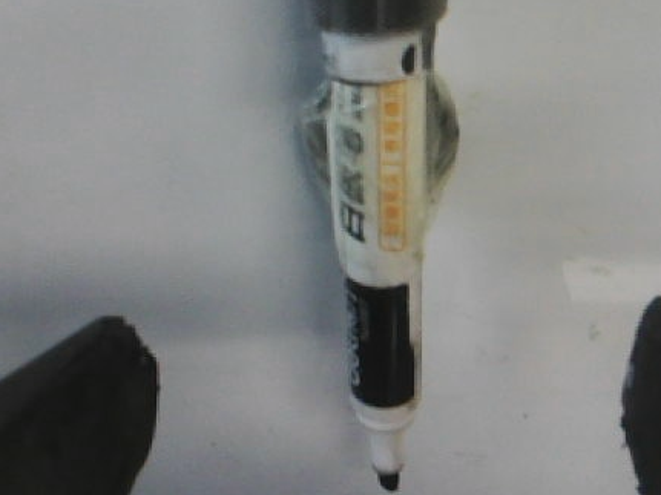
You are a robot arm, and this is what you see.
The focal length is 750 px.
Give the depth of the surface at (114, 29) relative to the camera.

0.138 meters

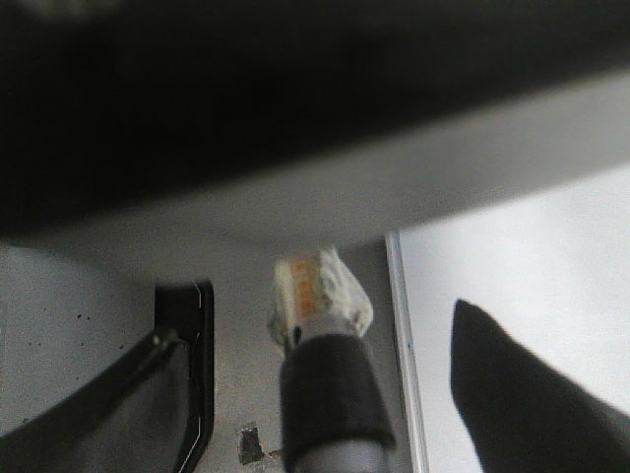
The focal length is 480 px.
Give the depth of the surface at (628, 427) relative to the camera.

0.072 meters

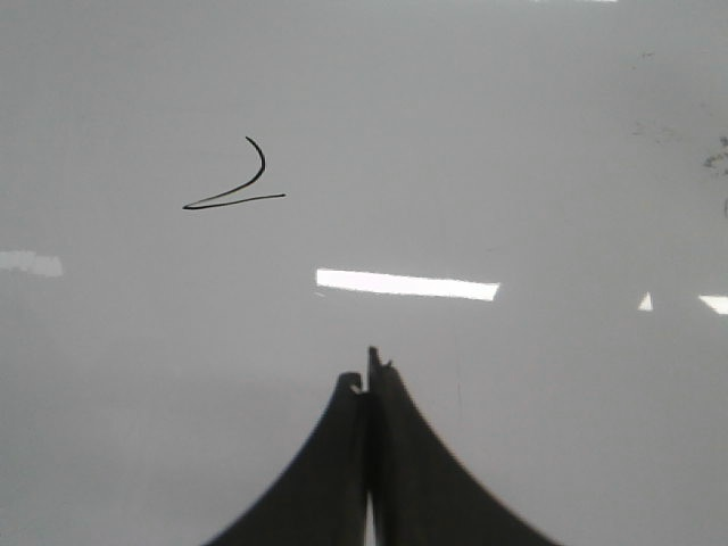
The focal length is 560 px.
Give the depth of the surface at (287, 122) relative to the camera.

0.386 meters

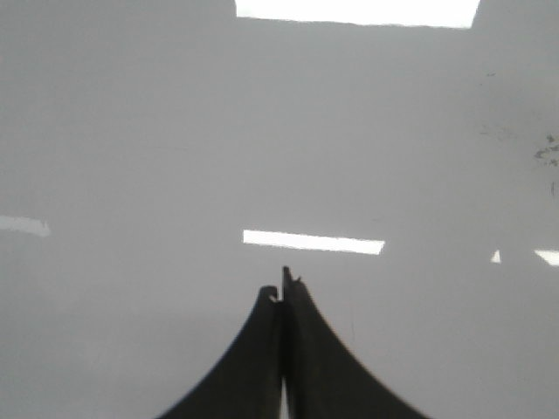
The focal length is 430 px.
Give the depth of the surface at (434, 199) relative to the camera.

0.383 meters

